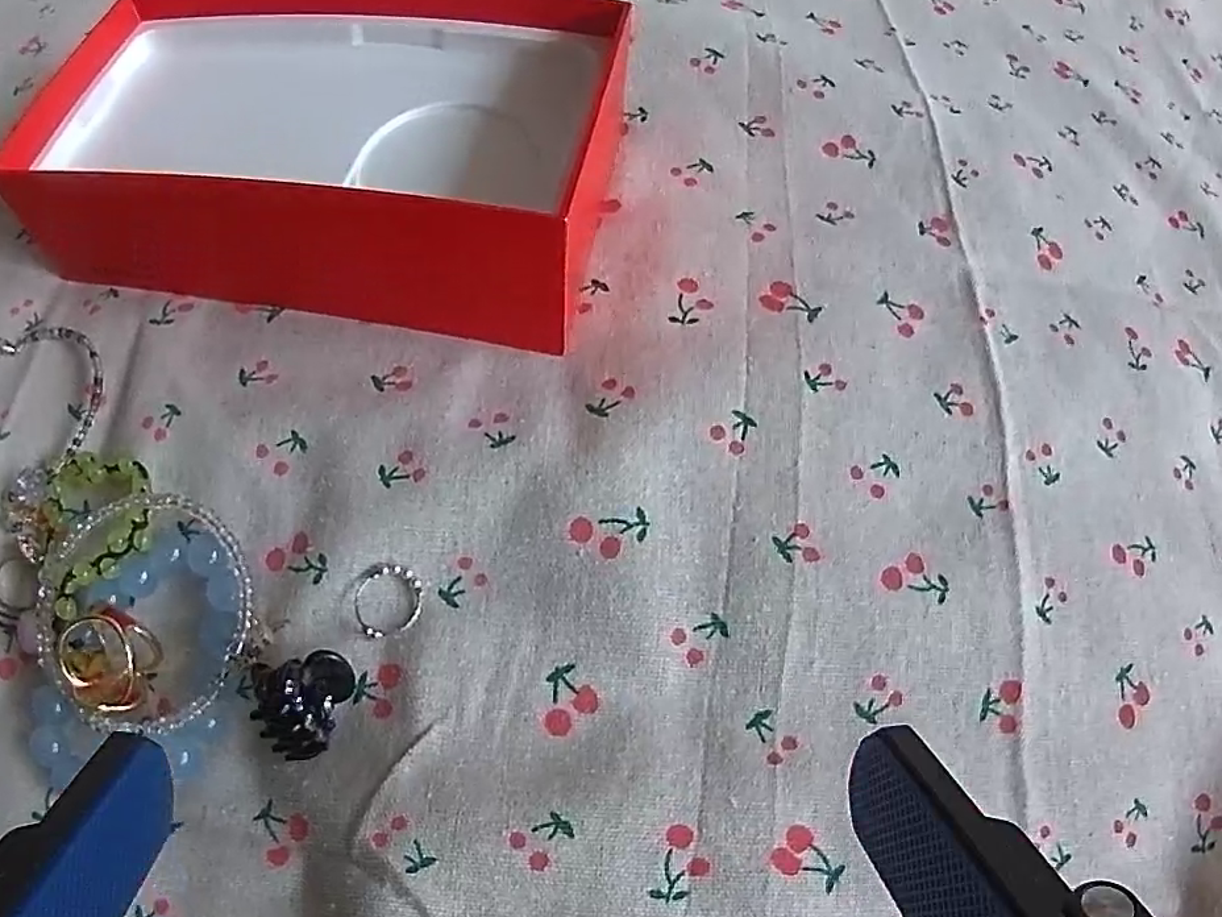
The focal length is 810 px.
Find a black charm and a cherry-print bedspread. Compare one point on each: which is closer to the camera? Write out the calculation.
Black charm: pixel (302, 692), depth ≈ 17.9 cm
Cherry-print bedspread: pixel (1055, 377), depth ≈ 20.9 cm
Compare the depths: 17.9 < 20.9
Closer: black charm
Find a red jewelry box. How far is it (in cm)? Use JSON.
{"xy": [368, 150], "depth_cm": 21.4}
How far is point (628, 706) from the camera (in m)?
0.185
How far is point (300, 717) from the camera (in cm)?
17.8
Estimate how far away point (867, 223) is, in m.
0.235
